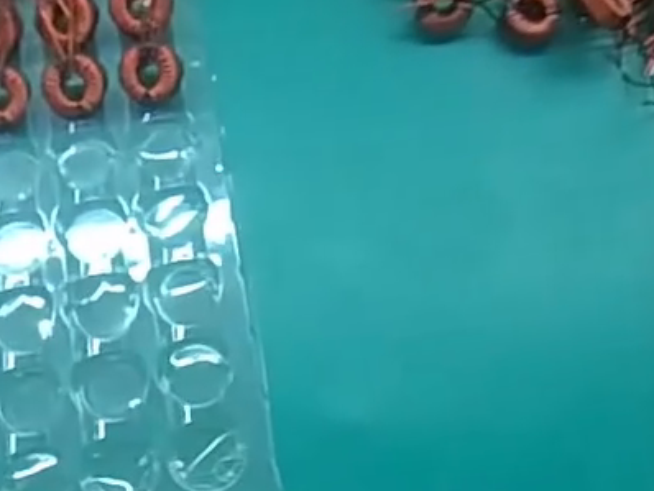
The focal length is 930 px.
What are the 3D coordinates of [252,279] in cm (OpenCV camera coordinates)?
(-3.3, 1.5, 40.8)

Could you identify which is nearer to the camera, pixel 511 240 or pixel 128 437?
pixel 128 437

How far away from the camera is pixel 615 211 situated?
415 millimetres

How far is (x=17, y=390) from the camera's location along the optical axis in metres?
0.37

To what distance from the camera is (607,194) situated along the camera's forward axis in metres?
0.42

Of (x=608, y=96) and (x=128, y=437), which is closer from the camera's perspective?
(x=128, y=437)

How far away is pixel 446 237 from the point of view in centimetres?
41.0

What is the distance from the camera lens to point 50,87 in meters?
0.40

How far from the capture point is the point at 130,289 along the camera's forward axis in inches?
15.12

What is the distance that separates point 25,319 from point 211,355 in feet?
0.26

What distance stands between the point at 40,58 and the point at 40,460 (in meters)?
0.18

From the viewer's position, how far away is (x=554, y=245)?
409 millimetres

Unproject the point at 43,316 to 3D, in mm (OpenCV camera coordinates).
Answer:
(-119, 30, 381)

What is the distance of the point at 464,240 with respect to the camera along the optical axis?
40.9 cm

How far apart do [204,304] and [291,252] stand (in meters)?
0.05

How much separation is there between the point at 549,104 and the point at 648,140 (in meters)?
0.04

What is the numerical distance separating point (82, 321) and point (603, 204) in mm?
228

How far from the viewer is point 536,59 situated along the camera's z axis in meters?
0.44

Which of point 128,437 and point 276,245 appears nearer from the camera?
point 128,437

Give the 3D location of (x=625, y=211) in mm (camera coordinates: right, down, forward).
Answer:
(128, -14, 416)

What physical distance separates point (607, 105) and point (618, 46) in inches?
1.12
